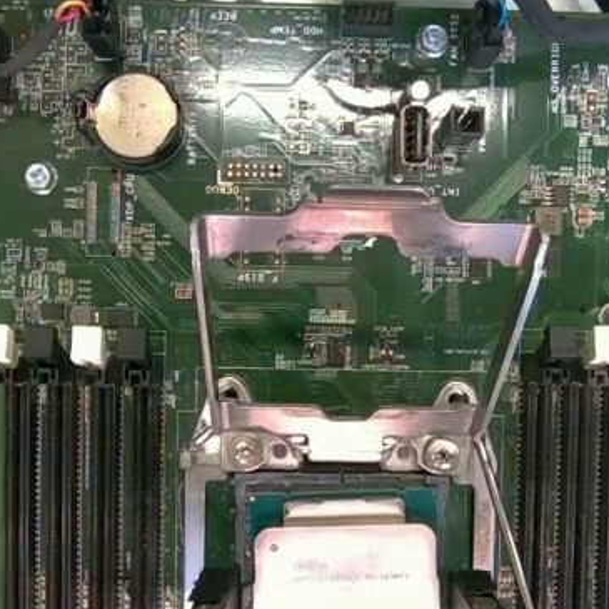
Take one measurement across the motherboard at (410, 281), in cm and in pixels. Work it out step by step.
Actual span ≈ 13.7 cm
Endpoints: (408, 579), (413, 7)
Span in the image = √((413 − 408)² + (579 − 7)²) = 572 px
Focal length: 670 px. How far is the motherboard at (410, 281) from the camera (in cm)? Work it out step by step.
Depth = focal length × actual span ÷ span in the image = 670 × 13.7 ÷ 572 = 16.0 cm
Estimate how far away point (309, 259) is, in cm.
16.2
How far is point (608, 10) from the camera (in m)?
0.168
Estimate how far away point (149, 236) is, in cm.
16.1
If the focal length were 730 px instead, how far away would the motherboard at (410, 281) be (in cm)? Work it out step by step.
Depth = focal length × actual span ÷ span in the image = 730 × 13.7 ÷ 572 = 17.5 cm
